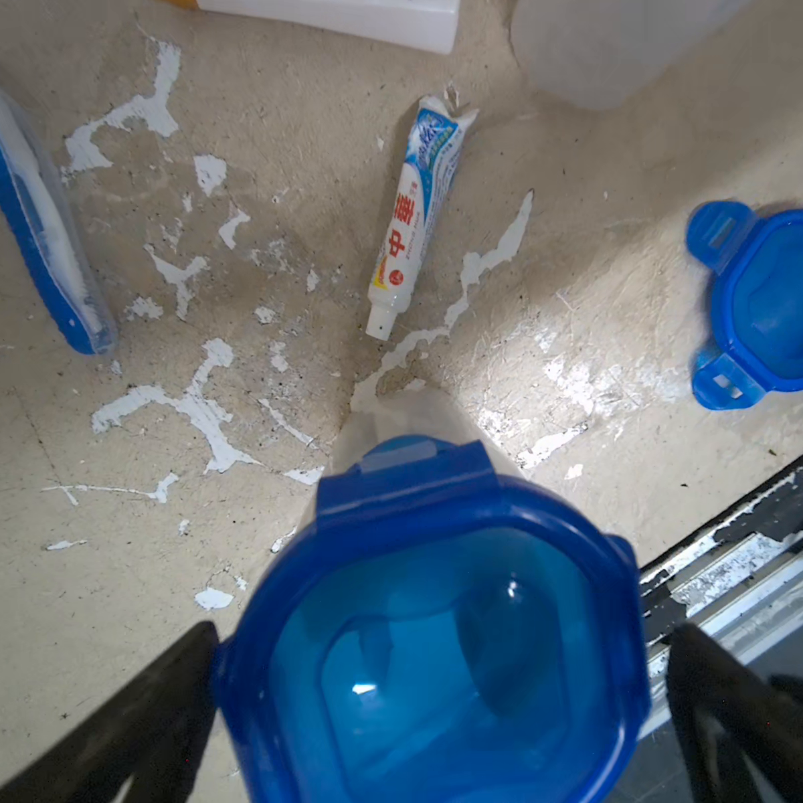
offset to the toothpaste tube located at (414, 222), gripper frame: 0.014 m to the left / 0.063 m up / 0.142 m forward
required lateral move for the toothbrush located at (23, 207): left
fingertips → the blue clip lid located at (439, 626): 0.015 m
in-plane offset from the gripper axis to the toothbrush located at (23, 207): 0.165 m to the left / 0.070 m up
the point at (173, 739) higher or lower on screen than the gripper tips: lower
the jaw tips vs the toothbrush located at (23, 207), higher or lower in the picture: lower
